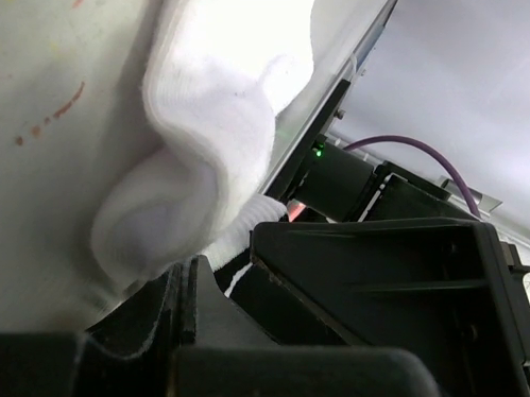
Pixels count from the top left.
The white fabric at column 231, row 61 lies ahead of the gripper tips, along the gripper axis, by 10 millimeters.
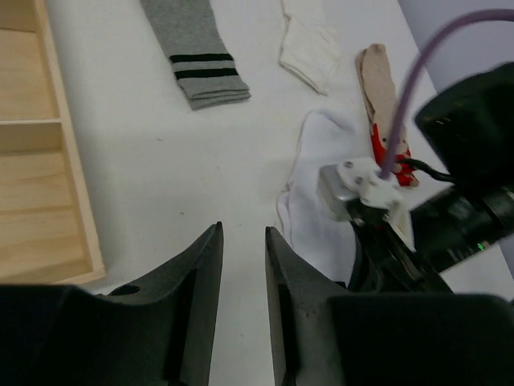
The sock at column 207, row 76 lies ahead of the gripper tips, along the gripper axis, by 237 millimeters.
